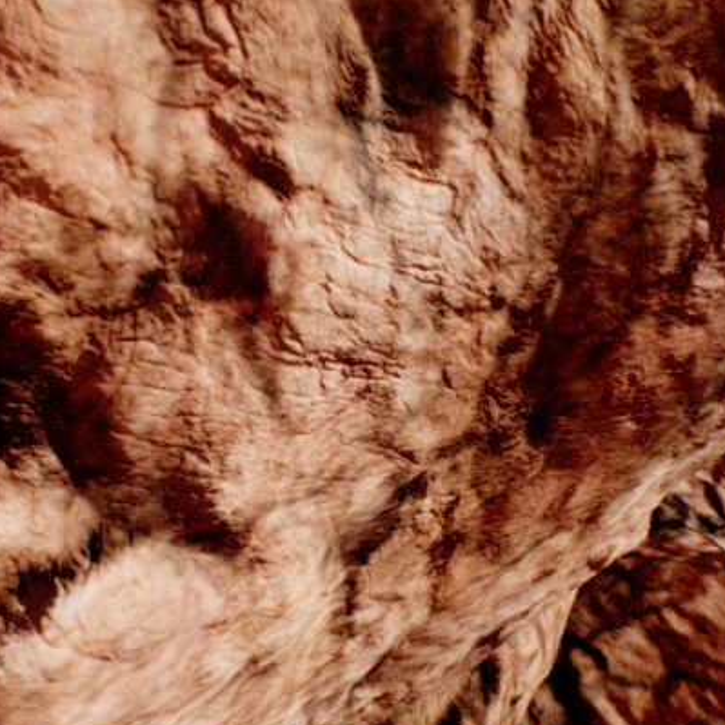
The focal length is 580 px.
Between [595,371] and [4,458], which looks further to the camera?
[595,371]

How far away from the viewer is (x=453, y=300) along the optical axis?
1.87 m

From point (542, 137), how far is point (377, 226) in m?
0.65

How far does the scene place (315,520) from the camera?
75.4 inches

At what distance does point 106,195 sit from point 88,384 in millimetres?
508

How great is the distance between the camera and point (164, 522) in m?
1.70

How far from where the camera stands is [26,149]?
1.42m

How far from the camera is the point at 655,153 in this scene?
2.00 metres

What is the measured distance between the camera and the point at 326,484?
6.20ft

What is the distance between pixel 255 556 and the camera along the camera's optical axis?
182cm

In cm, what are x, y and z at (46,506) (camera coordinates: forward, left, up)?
(156, 88, -40)

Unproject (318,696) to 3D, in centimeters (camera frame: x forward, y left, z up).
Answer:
(261, 21, -157)

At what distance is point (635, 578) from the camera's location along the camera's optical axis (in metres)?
6.30

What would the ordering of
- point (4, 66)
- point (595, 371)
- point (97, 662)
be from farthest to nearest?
point (595, 371) > point (97, 662) > point (4, 66)

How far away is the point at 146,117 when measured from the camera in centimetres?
150

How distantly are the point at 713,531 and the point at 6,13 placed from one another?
30.4 ft

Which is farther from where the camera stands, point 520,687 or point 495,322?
point 520,687

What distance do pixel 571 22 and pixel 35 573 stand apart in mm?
2313

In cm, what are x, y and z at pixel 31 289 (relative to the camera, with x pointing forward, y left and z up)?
(147, 85, 18)

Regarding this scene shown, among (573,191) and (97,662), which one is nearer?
(97,662)

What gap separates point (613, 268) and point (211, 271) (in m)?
1.32

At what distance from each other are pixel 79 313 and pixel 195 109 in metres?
0.61

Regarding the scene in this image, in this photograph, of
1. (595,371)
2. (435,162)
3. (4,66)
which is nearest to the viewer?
(4,66)
